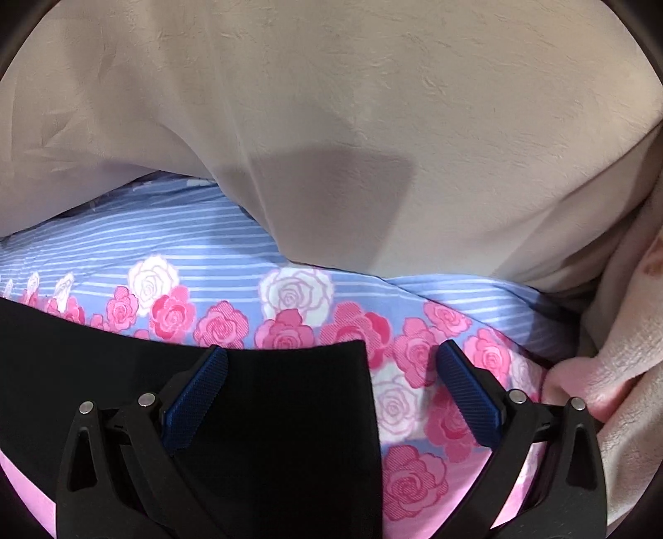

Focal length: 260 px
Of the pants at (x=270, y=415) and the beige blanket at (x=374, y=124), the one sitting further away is the pants.
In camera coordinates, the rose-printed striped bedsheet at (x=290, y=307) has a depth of 12.6 cm.
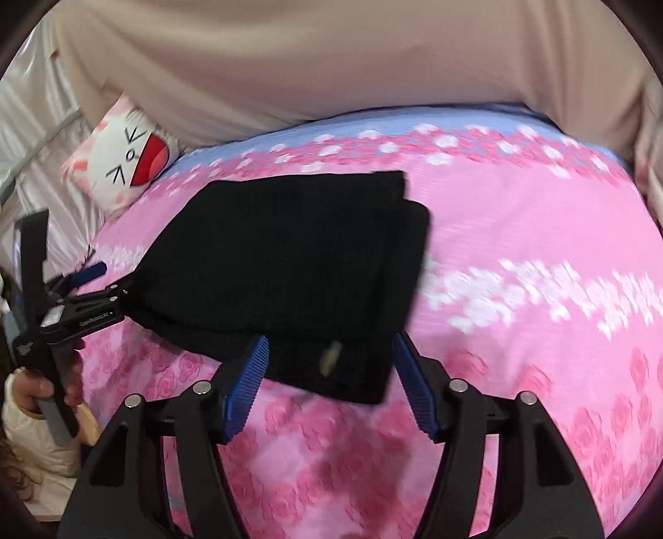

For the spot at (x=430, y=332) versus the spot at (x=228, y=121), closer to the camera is the spot at (x=430, y=332).
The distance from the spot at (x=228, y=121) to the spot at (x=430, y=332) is 63.3 cm.
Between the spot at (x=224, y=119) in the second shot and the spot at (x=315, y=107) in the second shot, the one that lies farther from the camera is the spot at (x=224, y=119) in the second shot.
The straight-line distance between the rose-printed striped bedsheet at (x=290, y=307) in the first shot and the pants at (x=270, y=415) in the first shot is 5.4 cm.
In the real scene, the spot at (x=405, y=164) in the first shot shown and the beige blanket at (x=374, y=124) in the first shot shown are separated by 1.9 cm, point to point.
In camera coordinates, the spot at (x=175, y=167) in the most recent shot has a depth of 66.8 cm.
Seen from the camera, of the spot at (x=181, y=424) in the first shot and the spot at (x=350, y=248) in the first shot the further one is the spot at (x=350, y=248) in the first shot.
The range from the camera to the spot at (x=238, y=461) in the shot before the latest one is 8.4 cm.
